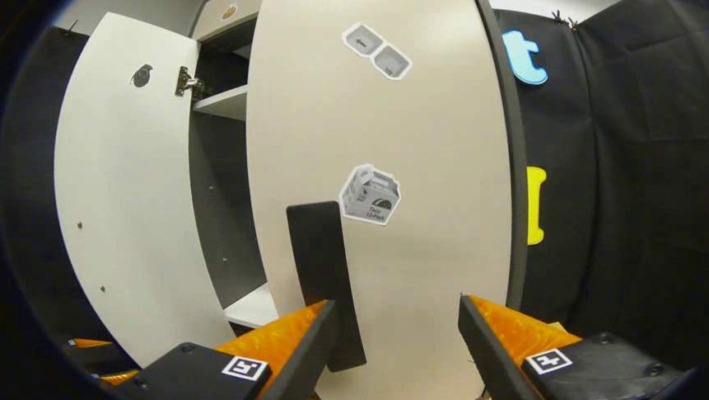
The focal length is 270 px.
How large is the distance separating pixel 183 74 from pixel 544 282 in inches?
51.04

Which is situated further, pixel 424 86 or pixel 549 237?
pixel 549 237

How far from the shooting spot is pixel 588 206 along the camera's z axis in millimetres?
715

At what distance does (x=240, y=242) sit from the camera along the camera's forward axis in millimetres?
538

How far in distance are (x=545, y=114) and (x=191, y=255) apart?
1113 mm

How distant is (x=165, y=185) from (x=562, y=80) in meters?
1.232

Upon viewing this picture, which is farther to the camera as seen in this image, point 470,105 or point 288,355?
point 470,105

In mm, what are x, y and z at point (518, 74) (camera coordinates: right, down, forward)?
(575, -508, 707)

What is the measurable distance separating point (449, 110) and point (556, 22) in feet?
3.740

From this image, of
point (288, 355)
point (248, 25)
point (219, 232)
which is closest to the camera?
point (288, 355)

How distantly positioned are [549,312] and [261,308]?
109.3cm

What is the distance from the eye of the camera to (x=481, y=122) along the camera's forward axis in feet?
0.826

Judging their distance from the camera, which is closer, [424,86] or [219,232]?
[424,86]

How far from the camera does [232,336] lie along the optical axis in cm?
43.2

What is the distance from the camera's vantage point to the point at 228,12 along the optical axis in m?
0.331

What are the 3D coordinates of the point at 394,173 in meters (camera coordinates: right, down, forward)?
(0.041, -0.031, 0.271)

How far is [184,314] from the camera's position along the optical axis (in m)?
0.336

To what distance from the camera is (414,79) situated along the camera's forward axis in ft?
0.831

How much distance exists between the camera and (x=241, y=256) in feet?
1.764

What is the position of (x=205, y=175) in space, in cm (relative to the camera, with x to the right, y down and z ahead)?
(-28.6, -4.8, 44.3)

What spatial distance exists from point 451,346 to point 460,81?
0.388m

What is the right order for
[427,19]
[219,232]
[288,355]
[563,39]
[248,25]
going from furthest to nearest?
[563,39] > [219,232] > [248,25] > [427,19] > [288,355]

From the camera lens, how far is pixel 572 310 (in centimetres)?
77.1
